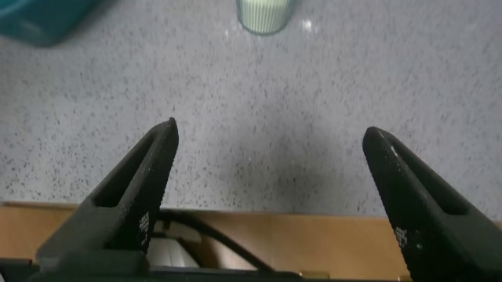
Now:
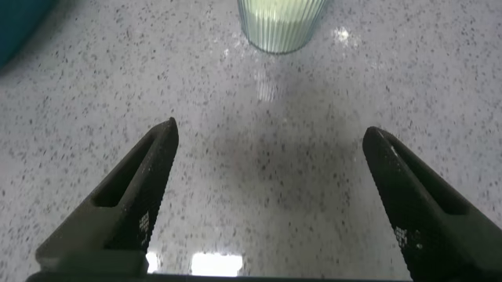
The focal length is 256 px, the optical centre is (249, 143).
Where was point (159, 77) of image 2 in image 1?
[179, 48]
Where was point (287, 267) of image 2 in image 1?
[268, 174]
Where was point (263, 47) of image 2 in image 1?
[253, 28]
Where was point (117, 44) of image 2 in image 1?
[147, 24]
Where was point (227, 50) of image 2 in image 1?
[227, 31]
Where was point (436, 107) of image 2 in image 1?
[372, 72]
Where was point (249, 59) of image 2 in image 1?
[243, 38]
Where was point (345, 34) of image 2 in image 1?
[309, 24]
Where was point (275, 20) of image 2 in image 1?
[261, 5]
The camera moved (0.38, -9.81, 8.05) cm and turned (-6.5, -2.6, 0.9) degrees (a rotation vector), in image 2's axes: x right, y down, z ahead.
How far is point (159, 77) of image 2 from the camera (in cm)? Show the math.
Match in image 1: (179, 48)
Lens distortion: small
Corrected for the turn = (179, 48) rotated by (6.5, 2.6, -0.9) degrees = (186, 16)
Parallax in y = 16 - 77 = -61 px
Pixels from centre = 16 - 143 = -127 px
Depth = (focal length * move down - pixels from centre * move ahead) / parallax = (256 * (-9.81) - (-127) * 8.05) / (-61) = (-2511.36 - (-1022.35)) / (-61) = -1489.01 / (-61) = 24.4 cm
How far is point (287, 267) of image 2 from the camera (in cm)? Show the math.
Match in image 1: (268, 174)
Lens distortion: small
Corrected for the turn = (268, 174) rotated by (6.5, 2.6, -0.9) degrees = (280, 144)
Parallax in y = 144 - 267 = -123 px
Pixels from centre = 144 - 143 = 1 px
Depth = (focal length * move down - pixels from centre * move ahead) / parallax = (256 * (-9.81) - 1 * 8.05) / (-123) = (-2511.36 - 8.05) / (-123) = -2519.41 / (-123) = 20.5 cm
